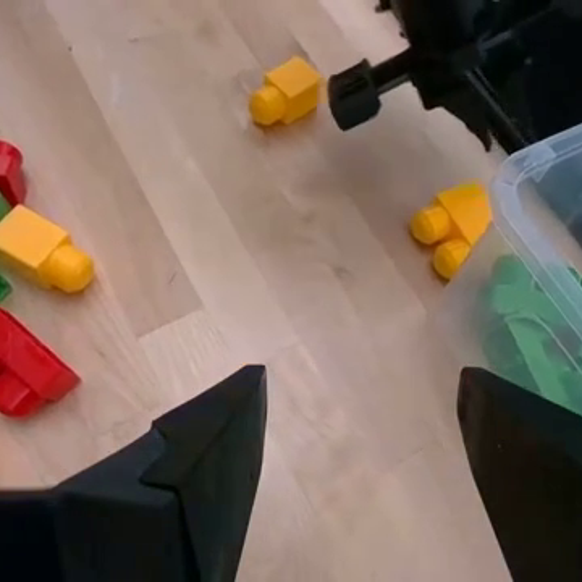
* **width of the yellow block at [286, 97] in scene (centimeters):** 4.0
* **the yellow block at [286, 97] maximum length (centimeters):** 6.5
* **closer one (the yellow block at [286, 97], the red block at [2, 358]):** red block
